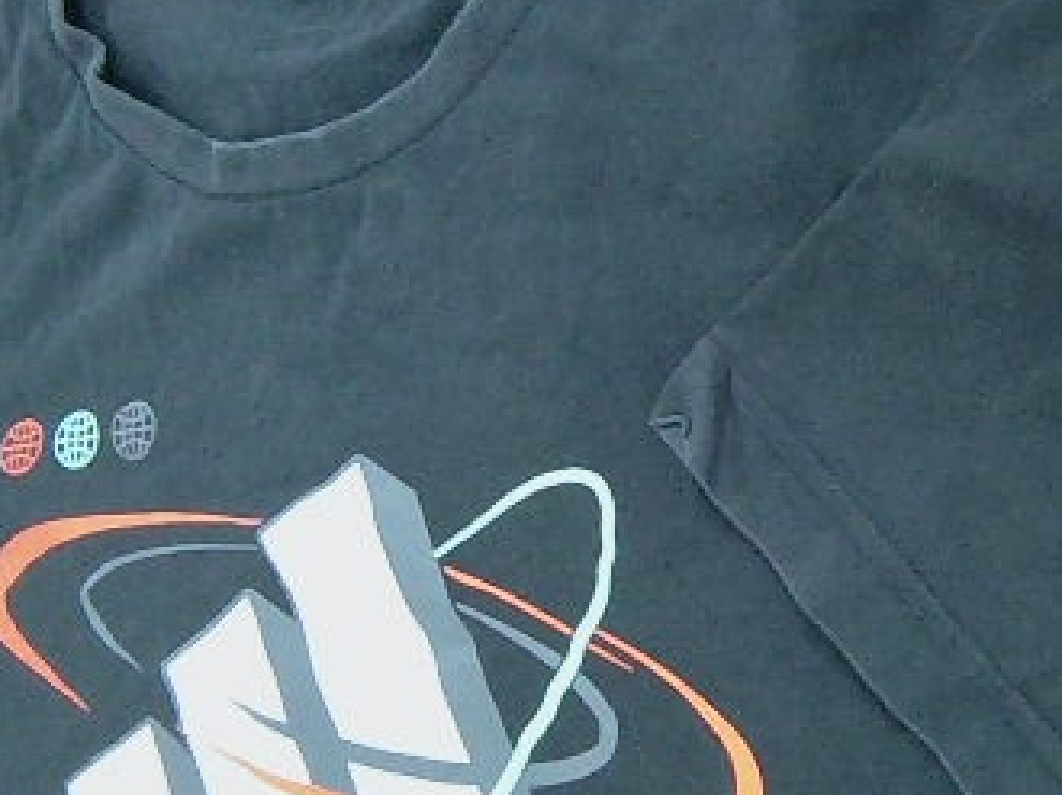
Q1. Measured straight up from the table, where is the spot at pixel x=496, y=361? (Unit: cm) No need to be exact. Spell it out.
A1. Zero centimetres

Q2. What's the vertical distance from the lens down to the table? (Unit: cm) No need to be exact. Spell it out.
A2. Thirty-one centimetres

